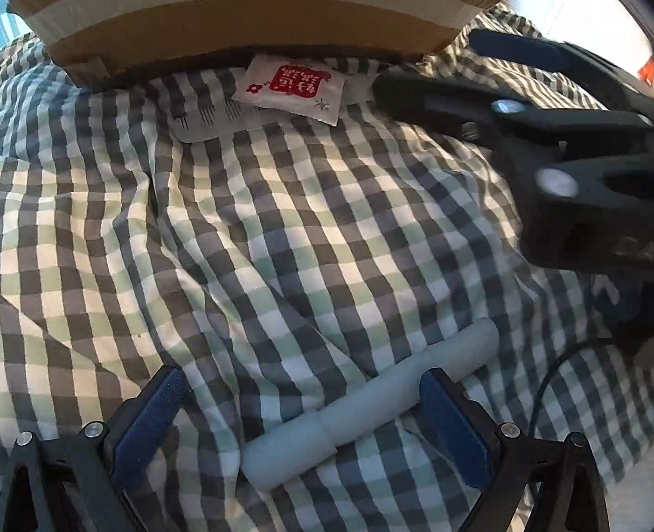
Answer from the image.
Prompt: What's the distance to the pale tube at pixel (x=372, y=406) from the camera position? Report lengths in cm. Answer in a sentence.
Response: Along the camera's viewing axis, the pale tube at pixel (x=372, y=406) is 10.0 cm out.

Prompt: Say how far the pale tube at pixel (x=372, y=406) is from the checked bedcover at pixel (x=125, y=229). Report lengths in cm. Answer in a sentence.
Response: As the crow flies, the pale tube at pixel (x=372, y=406) to the checked bedcover at pixel (x=125, y=229) is 13.1 cm.

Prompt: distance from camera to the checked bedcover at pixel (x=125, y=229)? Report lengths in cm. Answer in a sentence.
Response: The camera's distance to the checked bedcover at pixel (x=125, y=229) comes out to 10.6 cm.

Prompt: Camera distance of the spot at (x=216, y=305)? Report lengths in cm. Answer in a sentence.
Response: The spot at (x=216, y=305) is at a depth of 10.6 cm.

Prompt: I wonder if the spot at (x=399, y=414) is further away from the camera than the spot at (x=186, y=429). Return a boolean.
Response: true

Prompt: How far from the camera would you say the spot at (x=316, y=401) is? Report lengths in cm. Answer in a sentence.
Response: Measured from the camera, the spot at (x=316, y=401) is 10.3 cm away.

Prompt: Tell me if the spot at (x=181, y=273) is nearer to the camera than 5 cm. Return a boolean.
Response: false

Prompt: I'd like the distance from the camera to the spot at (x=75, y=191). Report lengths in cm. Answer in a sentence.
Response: The spot at (x=75, y=191) sits 10.1 cm from the camera.

